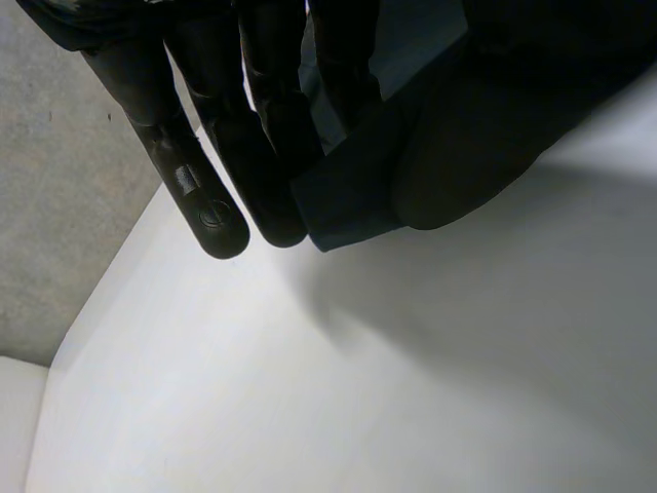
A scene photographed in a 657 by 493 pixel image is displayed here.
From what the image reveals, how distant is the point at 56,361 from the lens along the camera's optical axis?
21.94 inches

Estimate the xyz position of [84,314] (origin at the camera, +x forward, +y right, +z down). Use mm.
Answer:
(563, -345, 91)

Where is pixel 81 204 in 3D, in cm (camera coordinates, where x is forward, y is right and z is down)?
(54.8, -34.0, -6.2)

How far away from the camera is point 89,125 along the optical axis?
525mm

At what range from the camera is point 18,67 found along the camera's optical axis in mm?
474

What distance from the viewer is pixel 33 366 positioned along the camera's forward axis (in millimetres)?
563

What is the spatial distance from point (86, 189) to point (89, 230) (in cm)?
5.8

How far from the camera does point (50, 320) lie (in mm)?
574

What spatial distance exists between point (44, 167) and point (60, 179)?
0.021 m

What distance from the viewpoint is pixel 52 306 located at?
570 mm

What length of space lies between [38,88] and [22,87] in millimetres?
16

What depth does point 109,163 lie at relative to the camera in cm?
54.9

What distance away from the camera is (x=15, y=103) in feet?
1.585

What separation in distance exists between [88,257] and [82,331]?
10.7 centimetres

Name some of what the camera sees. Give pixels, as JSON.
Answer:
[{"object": "cloth", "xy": [344, 200]}]
